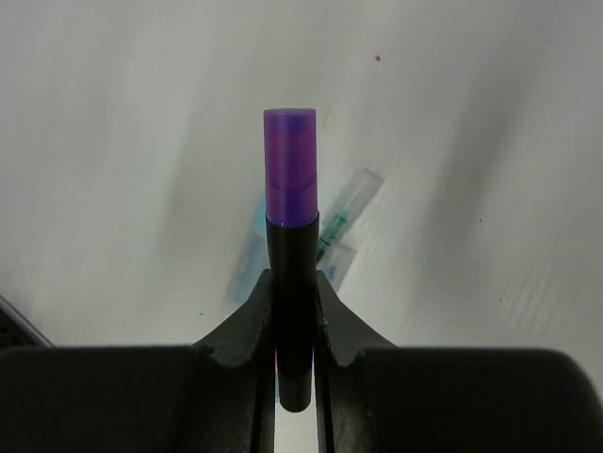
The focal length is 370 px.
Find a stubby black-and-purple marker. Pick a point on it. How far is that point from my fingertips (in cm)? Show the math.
Where the fingertips would meet: at (294, 279), depth ≈ 14.9 cm
Stubby black-and-purple marker: at (289, 127), depth ≈ 9.3 cm
Ahead = object depth - fingertip depth = 9.3 - 14.9 = -5.6 cm
Right of the fingertips ≈ -0.1 cm
Down from the fingertips ≈ -4.6 cm
Total distance = sqrt(ahead^2 + right^2 + down^2) = sqrt((-5.6)^2 + (-0.1)^2 + (-4.6)^2) = 7.2 cm
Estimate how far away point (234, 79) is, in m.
0.264
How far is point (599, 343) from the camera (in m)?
0.178
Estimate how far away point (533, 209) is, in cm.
18.8
